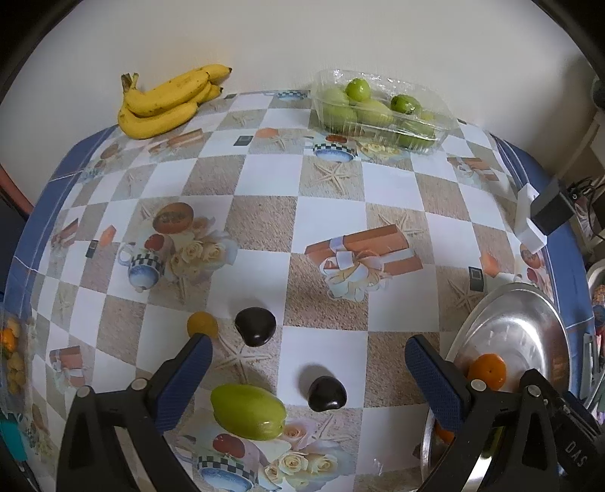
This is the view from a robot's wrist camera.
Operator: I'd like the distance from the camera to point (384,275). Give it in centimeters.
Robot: 19.1 cm.
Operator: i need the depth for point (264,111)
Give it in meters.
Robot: Close to 0.292 m.
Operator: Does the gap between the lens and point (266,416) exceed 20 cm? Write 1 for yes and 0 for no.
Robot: 0
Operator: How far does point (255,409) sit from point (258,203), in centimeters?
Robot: I get 18.0 cm.
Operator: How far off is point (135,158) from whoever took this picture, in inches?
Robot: Roughly 10.3 in from the viewpoint.
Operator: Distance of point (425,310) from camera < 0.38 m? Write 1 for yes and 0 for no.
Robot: 1
